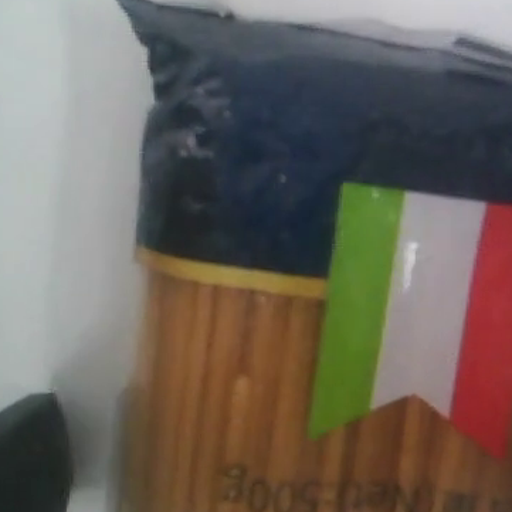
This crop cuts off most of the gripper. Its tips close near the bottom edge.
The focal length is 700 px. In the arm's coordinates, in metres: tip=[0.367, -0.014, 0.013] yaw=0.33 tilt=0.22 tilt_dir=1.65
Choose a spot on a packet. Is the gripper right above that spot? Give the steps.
Packet: at (244, 419)
Where the gripper would land: (350, 485)
Offset right in the picture ≈ -0.017 m
Offset up in the picture ≈ 0.018 m
Picture right, in the arm's axes = (cos(yaw), sin(yaw)) = (cos(0.33), sin(0.33)) = (0.946, 0.324)
Picture up, in the arm's axes = (-sin(yaw), cos(yaw)) = (-0.324, 0.946)
Move = offset right × picture right + offset up × picture up = -0.017 × (0.946, 0.324) + 0.018 × (-0.324, 0.946) = (-0.022, 0.012) m
New position = tip + move = (0.367, -0.014) + (-0.022, 0.012) = (0.345, -0.002) m
Distance to move = √((-0.022)² + 0.012²) = 0.025 m
Lined up (within 0.02 m)? 0.025 ≥ 0.02, so no
